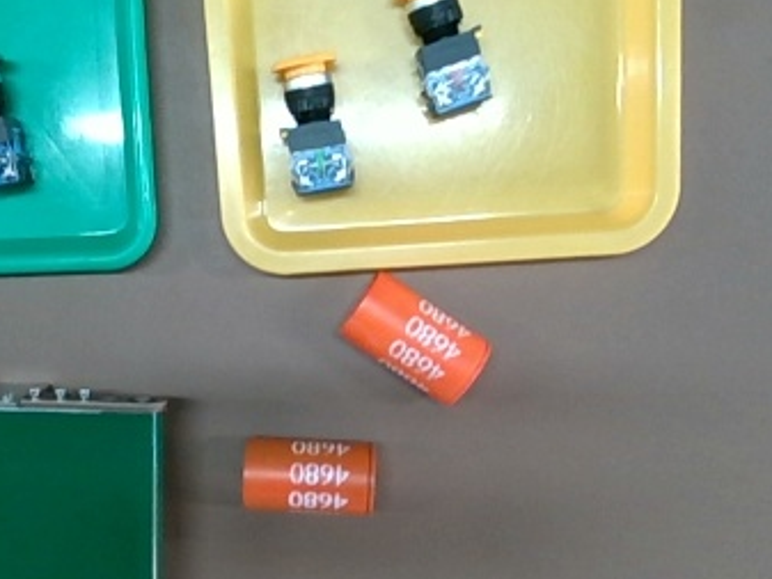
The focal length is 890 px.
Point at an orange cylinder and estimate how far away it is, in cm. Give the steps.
Position in the image: (427, 346)
Edge pixels: (360, 302), (476, 380)
Span in pixels = √((476 - 360)² + (380 - 302)²) = 140 px
Actual span ≈ 8.2 cm
Distance from the camera = focal length × actual span / span in pixels = 890 × 8.2 / 140 = 52.1 cm
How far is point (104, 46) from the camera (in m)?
0.534
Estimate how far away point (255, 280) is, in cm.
55.4
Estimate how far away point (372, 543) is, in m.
0.578
